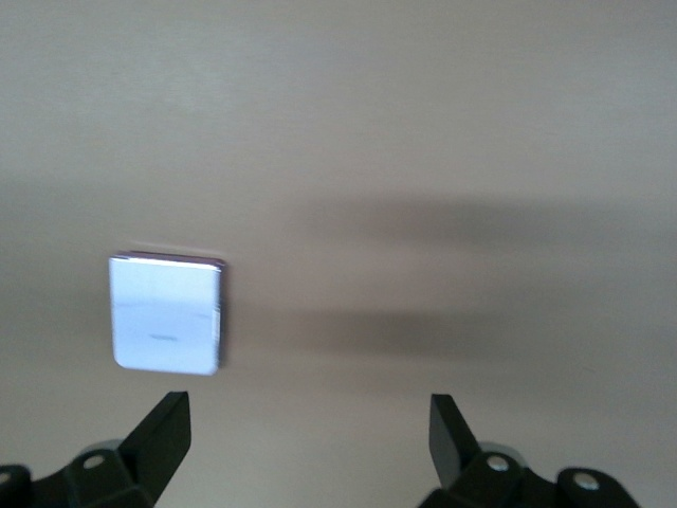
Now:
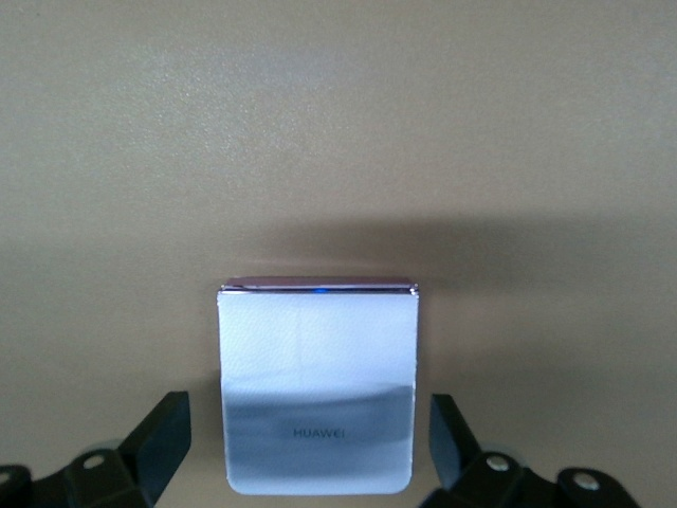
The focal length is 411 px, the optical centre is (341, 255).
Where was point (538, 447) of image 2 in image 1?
[294, 363]
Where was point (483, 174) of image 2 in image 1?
[261, 211]
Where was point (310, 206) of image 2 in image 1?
[166, 220]
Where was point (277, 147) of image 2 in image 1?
[148, 186]
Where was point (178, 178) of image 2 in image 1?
[93, 197]
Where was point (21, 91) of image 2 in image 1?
[3, 141]
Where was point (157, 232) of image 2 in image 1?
[81, 226]
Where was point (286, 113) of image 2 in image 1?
[153, 168]
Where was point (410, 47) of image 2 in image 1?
[221, 138]
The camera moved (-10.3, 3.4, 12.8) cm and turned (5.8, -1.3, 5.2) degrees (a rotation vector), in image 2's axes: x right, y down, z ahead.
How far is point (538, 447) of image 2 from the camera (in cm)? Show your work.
Match in image 1: (294, 363)
Lens distortion: small
Without the rotation = (294, 363) rotated by (-5.8, 1.3, -5.2) degrees = (314, 412)
Parallax in x = 314 − 538 = -224 px
Pixels from centre = 314 − 341 = -27 px
Depth = (focal length × move right − pixels from centre × move ahead) ÷ parallax = (411 × (-10.3) − (-27) × 12.8) ÷ (-224) = (-4233.3 − (-345.6)) ÷ (-224) = -3887.7 ÷ (-224) = 17.4 cm
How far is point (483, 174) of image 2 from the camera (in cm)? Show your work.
Match in image 1: (261, 211)
Lens distortion: small
Without the rotation = (261, 211) rotated by (-5.8, 1.3, -5.2) degrees = (269, 260)
Parallax in x = 269 − 483 = -214 px
Pixels from centre = 269 − 341 = -72 px
Depth = (focal length × move right − pixels from centre × move ahead) ÷ parallax = (411 × (-10.3) − (-72) × 12.8) ÷ (-214) = (-4233.3 − (-921.6)) ÷ (-214) = -3311.7 ÷ (-214) = 15.5 cm
